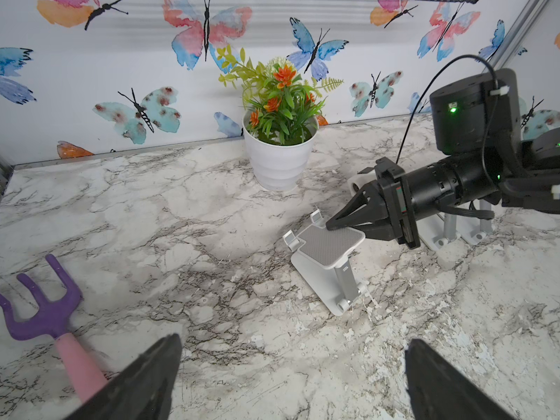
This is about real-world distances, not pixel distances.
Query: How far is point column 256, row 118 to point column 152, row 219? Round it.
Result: 9 inches
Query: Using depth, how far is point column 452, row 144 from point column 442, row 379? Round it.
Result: 9 inches
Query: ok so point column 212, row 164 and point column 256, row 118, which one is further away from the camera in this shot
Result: point column 212, row 164
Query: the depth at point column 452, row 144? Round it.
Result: 9 inches
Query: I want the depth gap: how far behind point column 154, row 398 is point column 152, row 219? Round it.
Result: 13 inches
